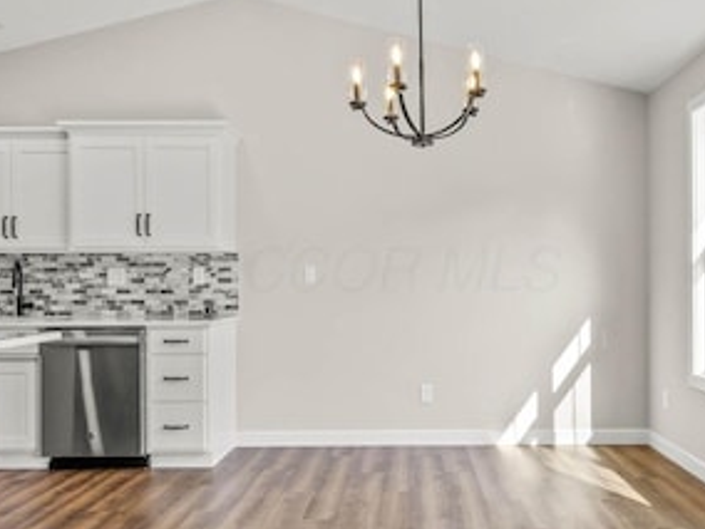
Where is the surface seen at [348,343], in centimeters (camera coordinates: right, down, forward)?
(-2, 55, 556)

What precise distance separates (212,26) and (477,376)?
3066 mm

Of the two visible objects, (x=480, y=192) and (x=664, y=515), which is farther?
(x=480, y=192)

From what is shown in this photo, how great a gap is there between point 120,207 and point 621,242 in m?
3.40

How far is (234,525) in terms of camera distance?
3810 millimetres

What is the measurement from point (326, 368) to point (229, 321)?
0.74 metres

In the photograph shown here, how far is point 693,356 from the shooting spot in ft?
15.3

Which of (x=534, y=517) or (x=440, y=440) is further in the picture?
(x=440, y=440)

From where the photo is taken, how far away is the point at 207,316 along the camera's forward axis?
5430 millimetres

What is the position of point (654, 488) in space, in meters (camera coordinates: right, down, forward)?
(1.65, 1.22, 4.29)

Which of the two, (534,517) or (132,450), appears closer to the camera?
(534,517)

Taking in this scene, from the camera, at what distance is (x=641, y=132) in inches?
217

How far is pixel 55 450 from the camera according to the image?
5080mm

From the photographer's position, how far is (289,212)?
559 cm

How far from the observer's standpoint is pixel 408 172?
556cm

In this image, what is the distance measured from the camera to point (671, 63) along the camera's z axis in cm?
478

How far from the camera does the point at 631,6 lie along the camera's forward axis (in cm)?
409

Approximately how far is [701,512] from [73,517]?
10.1 feet

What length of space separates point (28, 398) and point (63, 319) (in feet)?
1.86

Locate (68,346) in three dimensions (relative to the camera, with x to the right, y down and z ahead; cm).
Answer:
(-174, 51, 508)

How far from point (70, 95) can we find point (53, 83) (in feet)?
0.49
